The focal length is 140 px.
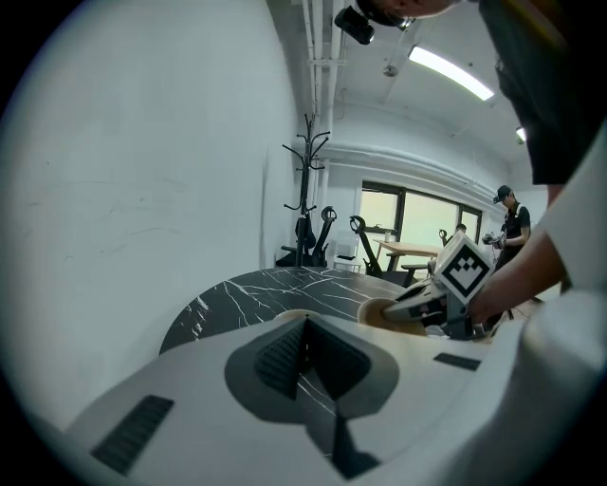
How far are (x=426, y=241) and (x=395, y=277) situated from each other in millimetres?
1963

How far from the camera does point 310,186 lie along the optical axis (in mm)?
2099

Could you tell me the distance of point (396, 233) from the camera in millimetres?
2448

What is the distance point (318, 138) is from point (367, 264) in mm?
1864

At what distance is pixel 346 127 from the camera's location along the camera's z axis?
189.9cm

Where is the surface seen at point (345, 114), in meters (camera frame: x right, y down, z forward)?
(0.714, -2.172, 1.872)

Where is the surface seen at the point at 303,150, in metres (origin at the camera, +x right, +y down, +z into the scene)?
(0.008, -1.396, 1.933)

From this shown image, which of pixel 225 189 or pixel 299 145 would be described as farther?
pixel 299 145

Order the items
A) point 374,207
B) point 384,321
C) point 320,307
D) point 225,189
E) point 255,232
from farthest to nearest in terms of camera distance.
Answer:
1. point 374,207
2. point 255,232
3. point 225,189
4. point 320,307
5. point 384,321

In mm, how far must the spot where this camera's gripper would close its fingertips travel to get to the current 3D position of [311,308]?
299

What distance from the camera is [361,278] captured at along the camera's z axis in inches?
24.68

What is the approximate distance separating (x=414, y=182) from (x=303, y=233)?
2.530 meters

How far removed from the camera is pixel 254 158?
2.781 feet

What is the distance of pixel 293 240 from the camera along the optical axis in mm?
2301

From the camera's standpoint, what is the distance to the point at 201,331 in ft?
0.770

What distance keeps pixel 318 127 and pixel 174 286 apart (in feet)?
8.449

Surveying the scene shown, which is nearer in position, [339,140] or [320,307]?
[320,307]

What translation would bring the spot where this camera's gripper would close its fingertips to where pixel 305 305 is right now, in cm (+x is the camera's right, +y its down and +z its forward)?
(-0.1, 12.8, 28.4)

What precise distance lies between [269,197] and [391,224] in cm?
235.4

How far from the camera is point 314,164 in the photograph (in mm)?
2055

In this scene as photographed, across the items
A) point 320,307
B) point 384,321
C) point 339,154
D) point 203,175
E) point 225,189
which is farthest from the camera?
point 339,154

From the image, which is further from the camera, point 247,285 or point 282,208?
point 282,208

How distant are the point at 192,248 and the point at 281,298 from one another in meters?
0.379

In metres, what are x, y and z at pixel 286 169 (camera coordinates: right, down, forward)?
(-0.208, -0.924, 1.671)

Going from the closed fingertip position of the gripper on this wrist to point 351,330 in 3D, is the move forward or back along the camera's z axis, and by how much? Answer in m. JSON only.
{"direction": "back", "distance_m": 0.033}

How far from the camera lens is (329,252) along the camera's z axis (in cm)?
235.4

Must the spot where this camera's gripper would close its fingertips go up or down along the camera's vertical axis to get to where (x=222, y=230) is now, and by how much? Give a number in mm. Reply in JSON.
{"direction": "up", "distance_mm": 114}
